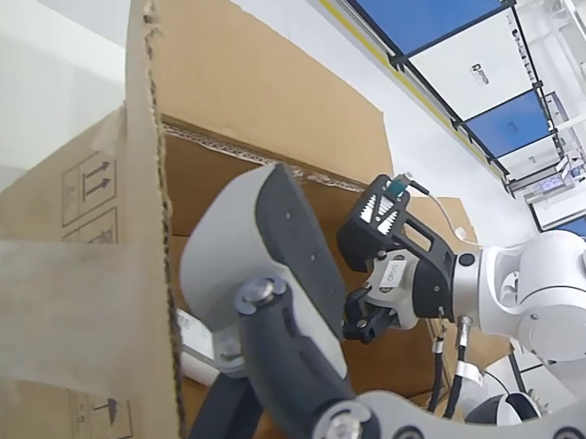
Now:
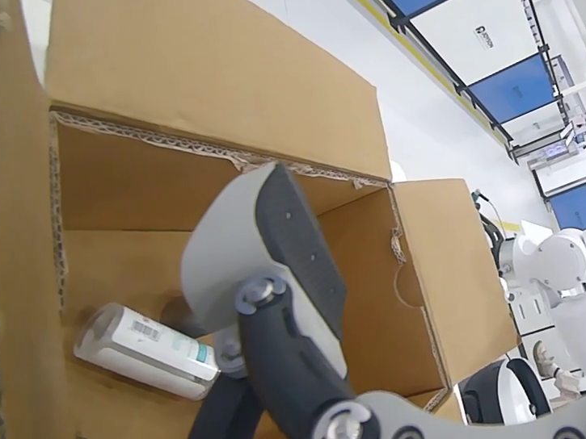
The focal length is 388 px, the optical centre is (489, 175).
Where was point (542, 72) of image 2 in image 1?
[537, 107]
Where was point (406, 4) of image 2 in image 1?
[404, 44]
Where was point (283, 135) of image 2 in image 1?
[303, 146]
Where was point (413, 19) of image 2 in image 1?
[411, 58]
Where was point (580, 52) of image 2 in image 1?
[574, 88]
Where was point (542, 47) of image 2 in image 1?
[536, 83]
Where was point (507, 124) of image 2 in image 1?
[503, 158]
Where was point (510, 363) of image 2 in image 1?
[509, 397]
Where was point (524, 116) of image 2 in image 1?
[520, 150]
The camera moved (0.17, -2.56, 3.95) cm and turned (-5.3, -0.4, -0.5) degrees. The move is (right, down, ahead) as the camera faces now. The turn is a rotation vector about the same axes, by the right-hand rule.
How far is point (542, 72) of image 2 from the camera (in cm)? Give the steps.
Match in image 1: (537, 107)
Lens distortion: small
Corrected for the turn = (537, 107) rotated by (5.3, 0.4, 0.5) degrees = (542, 70)
Disparity in y = 70 - 72 = -2 px, too small to triangulate
Depth by eye ≈ 437.0 cm
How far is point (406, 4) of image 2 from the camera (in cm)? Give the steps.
Match in image 1: (404, 44)
Lens distortion: small
Corrected for the turn = (404, 44) rotated by (5.3, 0.4, 0.5) degrees = (405, 2)
Disparity in y = 2 - 4 = -2 px, too small to triangulate
Depth by eye ≈ 298.2 cm
